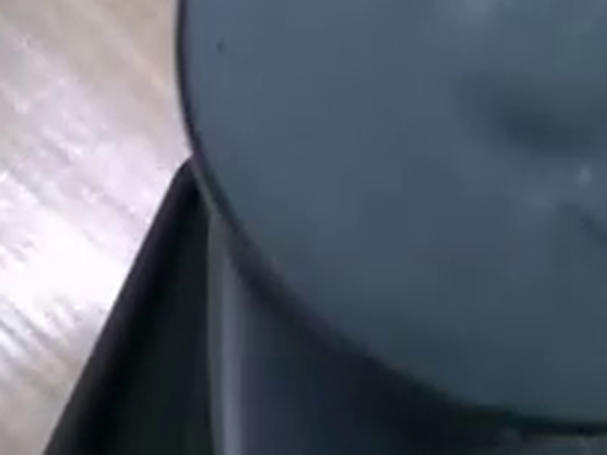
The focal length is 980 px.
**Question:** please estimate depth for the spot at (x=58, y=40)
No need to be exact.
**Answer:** 0.22 meters

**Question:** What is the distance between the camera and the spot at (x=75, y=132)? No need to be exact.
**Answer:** 0.21 meters

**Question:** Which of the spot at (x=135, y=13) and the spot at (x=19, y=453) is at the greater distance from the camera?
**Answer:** the spot at (x=135, y=13)

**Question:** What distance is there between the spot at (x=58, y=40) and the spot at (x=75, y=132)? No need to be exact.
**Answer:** 0.02 meters

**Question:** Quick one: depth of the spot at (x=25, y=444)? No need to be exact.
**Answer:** 0.19 meters

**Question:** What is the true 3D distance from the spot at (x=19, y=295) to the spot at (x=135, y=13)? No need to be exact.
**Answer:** 0.07 meters

